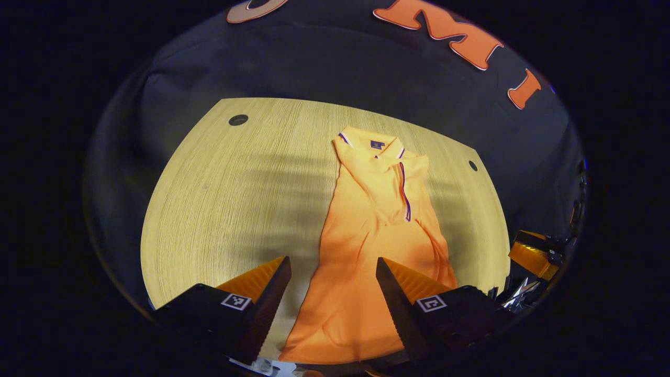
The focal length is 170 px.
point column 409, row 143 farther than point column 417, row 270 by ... 20.5 cm
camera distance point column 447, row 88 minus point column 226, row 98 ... -7.6 cm
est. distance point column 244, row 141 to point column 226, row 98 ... 28.9 cm
